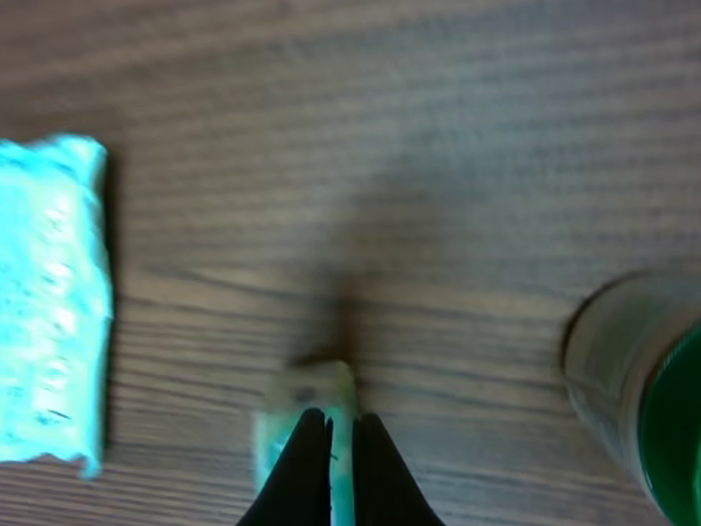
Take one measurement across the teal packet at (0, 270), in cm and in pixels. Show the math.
Actual size ≈ 12.7 cm
Edge pixels: (0, 141), (0, 461)
Size in pixels = 461 − 141 = 320 px
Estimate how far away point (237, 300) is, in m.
0.19
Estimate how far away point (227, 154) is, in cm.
18.5
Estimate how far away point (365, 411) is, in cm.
18.6
